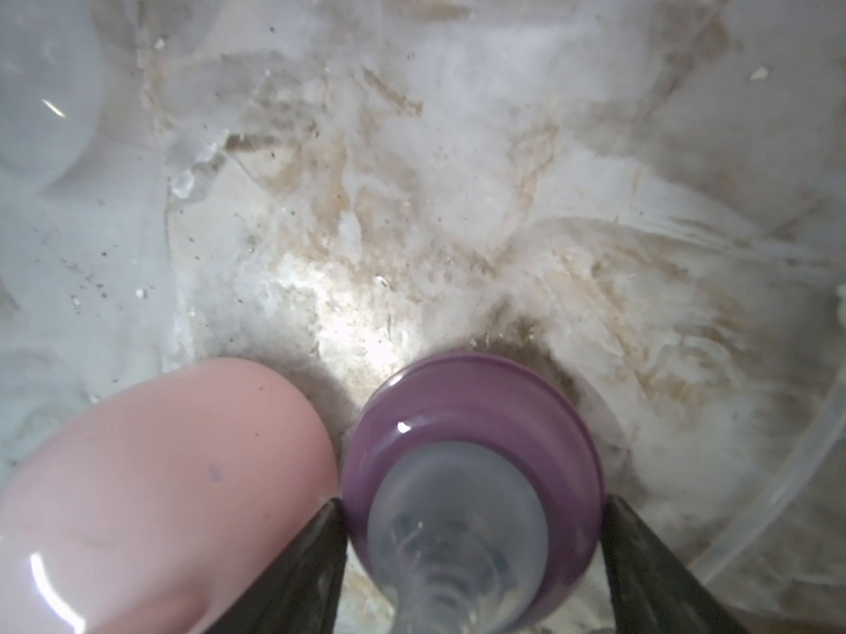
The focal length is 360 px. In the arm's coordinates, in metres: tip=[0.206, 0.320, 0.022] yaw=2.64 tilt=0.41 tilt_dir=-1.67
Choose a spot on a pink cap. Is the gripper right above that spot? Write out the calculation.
Pink cap: at (155, 476)
Where the gripper would land: (477, 517)
Error right in the picture ≈ -0.063 m
Error up in the picture ≈ 0.020 m
Picture right, in the arm's axes = (cos(yaw), sin(yaw)) = (cos(2.64), sin(2.64)) = (-0.877, 0.481)
Picture up, in the arm's axes = (-sin(yaw), cos(yaw)) = (-0.481, -0.877)
Move = error right × picture right + error up × picture up = -0.063 × (-0.877, 0.481) + 0.020 × (-0.481, -0.877) = (0.046, -0.048) m
New position = tip + move = (0.206, 0.320) + (0.046, -0.048) = (0.252, 0.272) m
Distance to move = √(0.046² + (-0.048)²) = 0.066 m
Lined up (within 0.02 m)? 0.066 ≥ 0.02, so no
